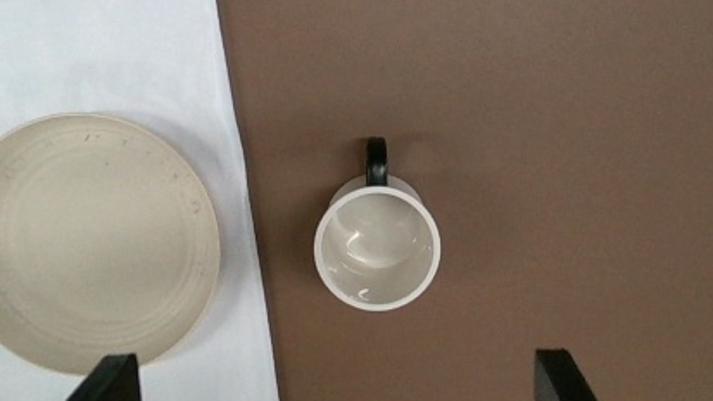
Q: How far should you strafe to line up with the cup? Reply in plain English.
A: 0.9 centimetres right to line up with the cup.
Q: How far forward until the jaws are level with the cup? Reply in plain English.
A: 41.4 centimetres from the fingertips.
